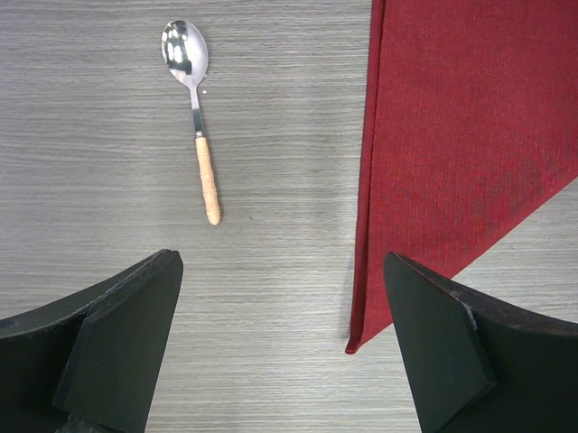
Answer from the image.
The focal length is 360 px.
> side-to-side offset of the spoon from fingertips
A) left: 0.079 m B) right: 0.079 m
A
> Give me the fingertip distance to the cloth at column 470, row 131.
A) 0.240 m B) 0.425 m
A
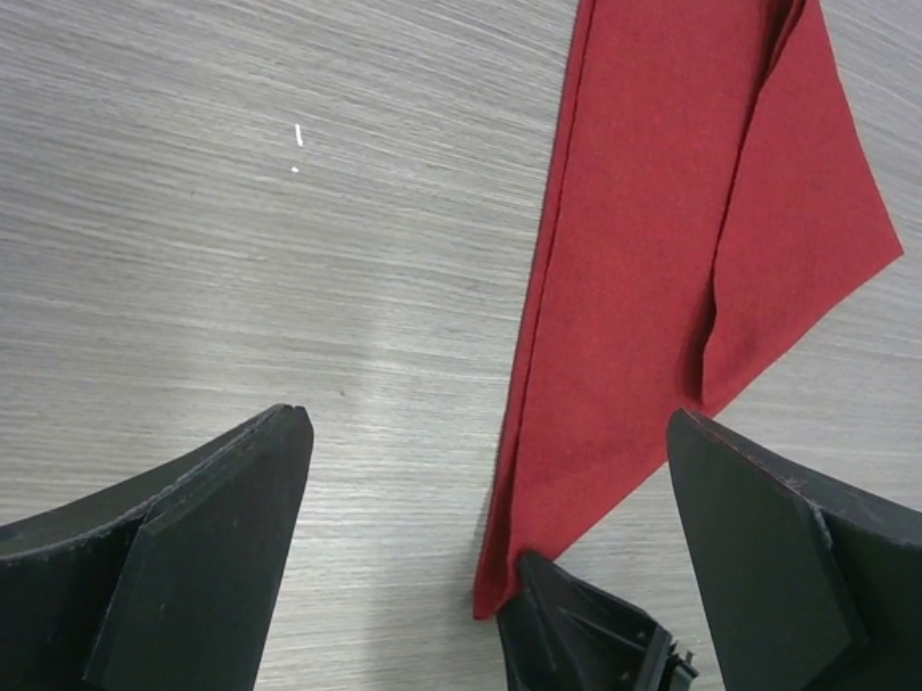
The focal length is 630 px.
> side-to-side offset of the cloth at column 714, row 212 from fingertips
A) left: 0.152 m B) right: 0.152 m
B
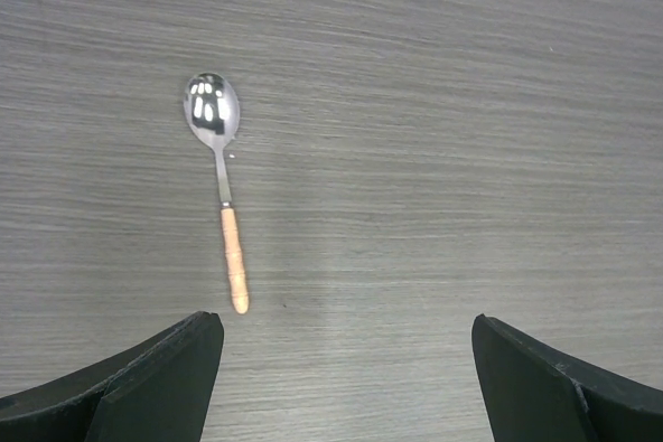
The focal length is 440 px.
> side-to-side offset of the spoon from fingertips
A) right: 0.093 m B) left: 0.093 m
B
